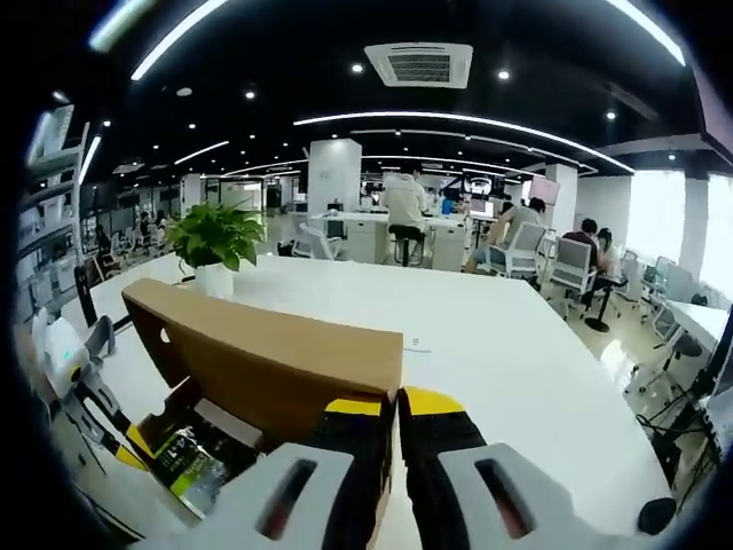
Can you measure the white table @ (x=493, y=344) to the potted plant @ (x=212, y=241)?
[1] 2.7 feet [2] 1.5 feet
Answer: [1]
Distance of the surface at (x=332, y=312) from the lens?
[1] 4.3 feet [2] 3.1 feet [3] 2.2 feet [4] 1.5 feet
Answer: [3]
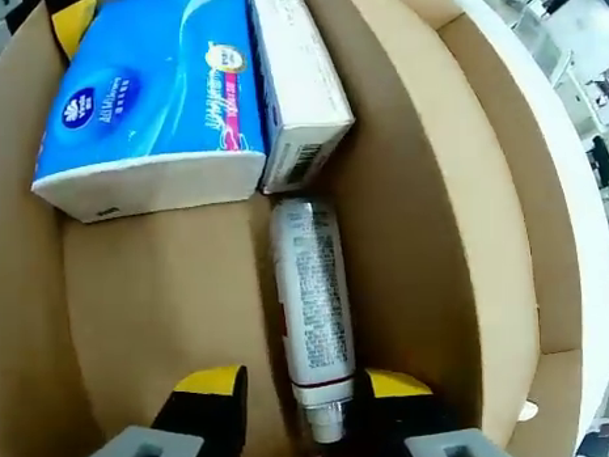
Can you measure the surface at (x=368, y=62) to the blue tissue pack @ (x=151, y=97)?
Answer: 0.3 feet.
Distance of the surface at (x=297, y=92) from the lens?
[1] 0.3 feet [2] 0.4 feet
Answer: [1]
